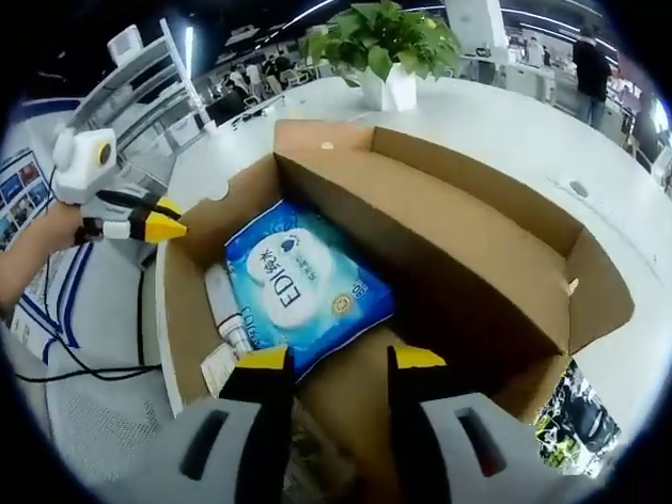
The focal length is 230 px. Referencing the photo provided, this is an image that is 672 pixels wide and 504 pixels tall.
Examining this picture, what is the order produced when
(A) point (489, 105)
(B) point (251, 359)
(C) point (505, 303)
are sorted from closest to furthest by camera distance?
(C) point (505, 303), (B) point (251, 359), (A) point (489, 105)

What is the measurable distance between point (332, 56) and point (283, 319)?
52.5 cm

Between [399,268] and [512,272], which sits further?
[399,268]

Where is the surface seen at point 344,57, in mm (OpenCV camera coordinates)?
(16, -428, 356)

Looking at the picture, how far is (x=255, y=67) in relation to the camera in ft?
12.321

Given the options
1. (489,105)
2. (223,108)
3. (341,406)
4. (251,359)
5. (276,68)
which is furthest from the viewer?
(276,68)

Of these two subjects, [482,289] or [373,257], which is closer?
[482,289]

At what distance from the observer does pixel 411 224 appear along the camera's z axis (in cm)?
11.2

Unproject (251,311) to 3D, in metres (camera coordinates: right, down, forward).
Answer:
(-0.072, 0.051, 0.178)

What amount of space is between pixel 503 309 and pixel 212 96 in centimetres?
622.6

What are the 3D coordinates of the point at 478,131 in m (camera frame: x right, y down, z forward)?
(0.270, -0.228, 0.320)

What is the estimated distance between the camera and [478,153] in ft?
0.911

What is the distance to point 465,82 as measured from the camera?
0.592 metres

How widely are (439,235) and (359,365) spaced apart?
110 millimetres

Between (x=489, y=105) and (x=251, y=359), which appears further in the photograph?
(x=489, y=105)

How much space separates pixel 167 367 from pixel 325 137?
1.154ft

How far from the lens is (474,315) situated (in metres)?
0.094

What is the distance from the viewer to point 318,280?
0.175m

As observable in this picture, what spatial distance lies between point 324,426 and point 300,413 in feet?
0.068

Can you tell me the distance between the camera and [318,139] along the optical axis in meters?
0.256

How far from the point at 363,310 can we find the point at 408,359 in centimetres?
6.2

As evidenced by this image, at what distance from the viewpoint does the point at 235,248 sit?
0.761 ft

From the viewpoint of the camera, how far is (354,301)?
0.505 ft
